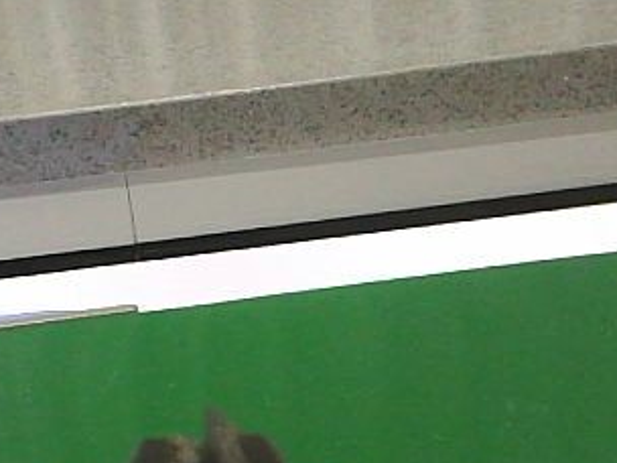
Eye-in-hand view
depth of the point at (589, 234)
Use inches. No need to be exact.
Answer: roughly 22in
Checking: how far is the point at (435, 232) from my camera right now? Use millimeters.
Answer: roughly 579mm
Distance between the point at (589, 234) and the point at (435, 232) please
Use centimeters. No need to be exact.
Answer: roughly 8cm
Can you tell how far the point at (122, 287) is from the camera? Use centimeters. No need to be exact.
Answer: roughly 55cm
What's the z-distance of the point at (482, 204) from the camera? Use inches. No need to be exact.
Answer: roughly 24in
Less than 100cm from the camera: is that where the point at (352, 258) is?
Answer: yes
